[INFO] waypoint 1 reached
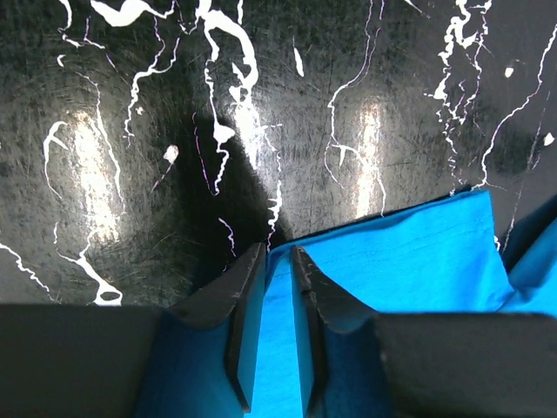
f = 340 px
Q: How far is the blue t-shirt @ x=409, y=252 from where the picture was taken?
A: 16.9 centimeters
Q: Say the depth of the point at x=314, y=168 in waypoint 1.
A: 14.5 centimeters
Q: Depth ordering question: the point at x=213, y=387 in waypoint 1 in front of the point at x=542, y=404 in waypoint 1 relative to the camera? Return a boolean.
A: false
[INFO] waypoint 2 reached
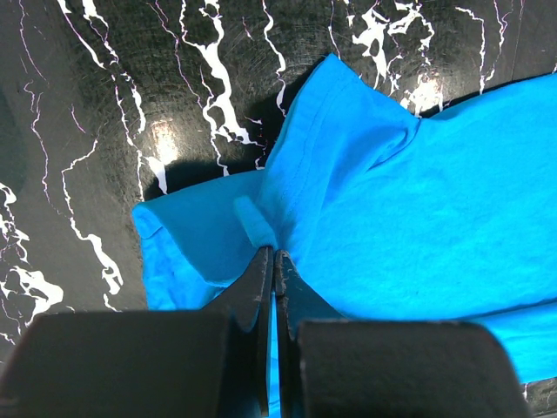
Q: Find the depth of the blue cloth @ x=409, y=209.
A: 25.6 centimeters
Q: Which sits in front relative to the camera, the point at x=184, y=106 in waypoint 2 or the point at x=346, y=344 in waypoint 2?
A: the point at x=346, y=344 in waypoint 2
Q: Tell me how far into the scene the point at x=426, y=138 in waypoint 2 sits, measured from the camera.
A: 23.0 centimeters
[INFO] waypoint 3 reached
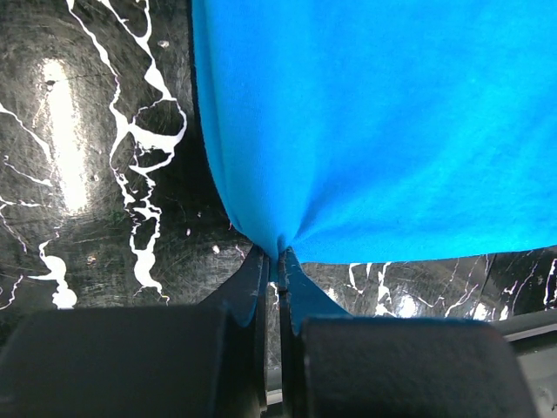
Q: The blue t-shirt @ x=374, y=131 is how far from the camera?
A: 13.0 centimeters
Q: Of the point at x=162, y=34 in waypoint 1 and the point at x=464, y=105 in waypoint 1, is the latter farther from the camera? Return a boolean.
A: true
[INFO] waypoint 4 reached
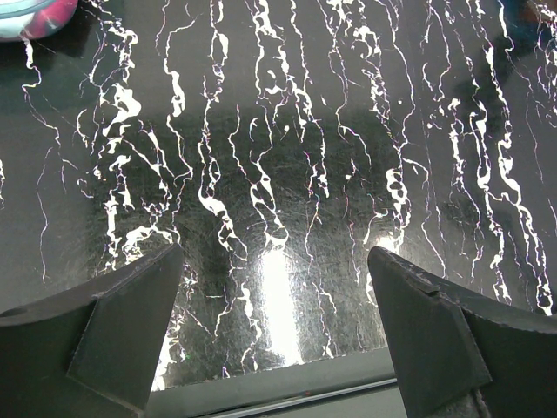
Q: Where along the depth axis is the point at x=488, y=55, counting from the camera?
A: 47.0 centimeters
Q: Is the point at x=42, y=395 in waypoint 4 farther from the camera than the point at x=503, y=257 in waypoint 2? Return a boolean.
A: false
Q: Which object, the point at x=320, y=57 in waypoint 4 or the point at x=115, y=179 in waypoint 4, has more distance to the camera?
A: the point at x=320, y=57 in waypoint 4
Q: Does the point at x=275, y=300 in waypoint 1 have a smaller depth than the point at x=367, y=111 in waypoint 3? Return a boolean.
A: false
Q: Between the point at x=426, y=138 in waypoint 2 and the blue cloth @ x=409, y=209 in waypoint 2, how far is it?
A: 5.5 centimeters
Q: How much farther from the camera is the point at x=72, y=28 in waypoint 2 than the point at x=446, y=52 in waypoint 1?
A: 4.1 centimeters
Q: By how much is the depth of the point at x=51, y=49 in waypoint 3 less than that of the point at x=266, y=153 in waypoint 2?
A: 12.0 centimeters
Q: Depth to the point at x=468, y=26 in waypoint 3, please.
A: 12.9 centimeters
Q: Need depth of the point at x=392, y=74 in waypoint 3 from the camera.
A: 12.6 centimeters
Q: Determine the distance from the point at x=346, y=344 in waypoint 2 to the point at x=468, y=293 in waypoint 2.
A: 30.8 centimeters
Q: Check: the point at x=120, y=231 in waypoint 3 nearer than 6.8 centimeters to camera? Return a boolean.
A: false
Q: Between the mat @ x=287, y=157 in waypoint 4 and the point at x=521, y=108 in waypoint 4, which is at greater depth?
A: the point at x=521, y=108 in waypoint 4
